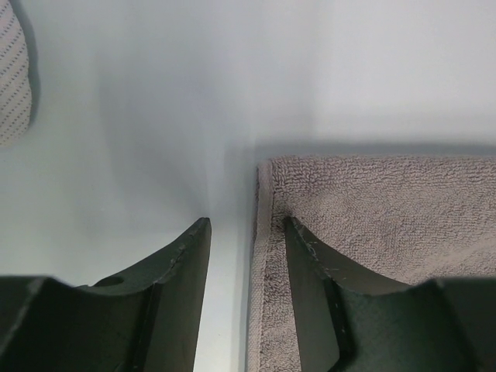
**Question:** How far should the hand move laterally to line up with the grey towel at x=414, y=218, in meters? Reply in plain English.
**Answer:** My estimate is 0.091 metres right.

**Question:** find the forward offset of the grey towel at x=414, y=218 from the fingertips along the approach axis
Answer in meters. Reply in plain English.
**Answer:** Approx. 0.007 metres.

